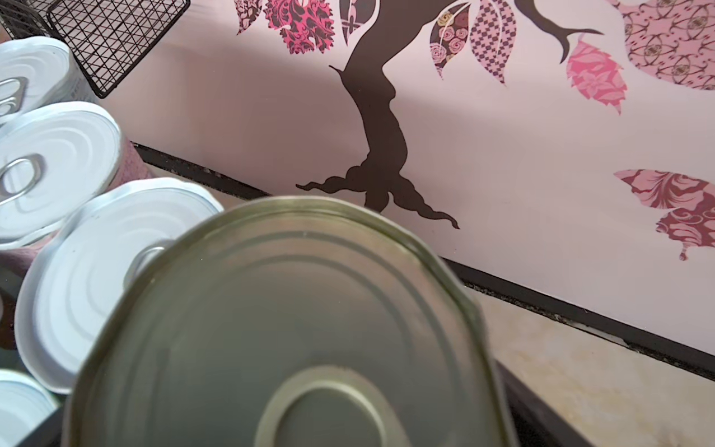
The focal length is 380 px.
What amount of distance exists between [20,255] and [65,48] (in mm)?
122

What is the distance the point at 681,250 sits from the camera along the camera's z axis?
0.486 m

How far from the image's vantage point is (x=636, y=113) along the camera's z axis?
0.375 meters

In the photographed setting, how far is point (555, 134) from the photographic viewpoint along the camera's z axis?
415 millimetres

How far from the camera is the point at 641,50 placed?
0.327 metres

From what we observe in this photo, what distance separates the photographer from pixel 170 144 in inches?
26.01

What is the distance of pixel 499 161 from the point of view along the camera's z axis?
46.6 centimetres

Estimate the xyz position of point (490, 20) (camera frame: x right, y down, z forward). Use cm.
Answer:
(11.6, -17.0, 33.7)

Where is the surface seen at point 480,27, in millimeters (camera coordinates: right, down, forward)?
(110, -169, 345)

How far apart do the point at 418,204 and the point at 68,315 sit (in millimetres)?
490

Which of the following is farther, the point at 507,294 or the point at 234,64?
the point at 507,294

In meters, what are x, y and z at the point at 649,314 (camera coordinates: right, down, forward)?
(0.366, 0.102, 0.573)

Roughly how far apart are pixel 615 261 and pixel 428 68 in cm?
33.2

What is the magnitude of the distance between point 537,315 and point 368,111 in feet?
1.114

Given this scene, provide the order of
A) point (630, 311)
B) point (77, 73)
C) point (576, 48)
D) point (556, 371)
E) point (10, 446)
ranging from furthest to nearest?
point (630, 311), point (556, 371), point (576, 48), point (77, 73), point (10, 446)

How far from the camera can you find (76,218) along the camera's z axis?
133 mm

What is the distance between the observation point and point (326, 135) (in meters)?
0.519

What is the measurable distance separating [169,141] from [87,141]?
0.563m

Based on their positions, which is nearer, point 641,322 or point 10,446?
point 10,446

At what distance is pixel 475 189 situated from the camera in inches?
20.13

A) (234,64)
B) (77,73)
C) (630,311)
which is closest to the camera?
(77,73)

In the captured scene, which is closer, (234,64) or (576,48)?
(576,48)

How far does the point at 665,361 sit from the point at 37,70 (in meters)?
0.716
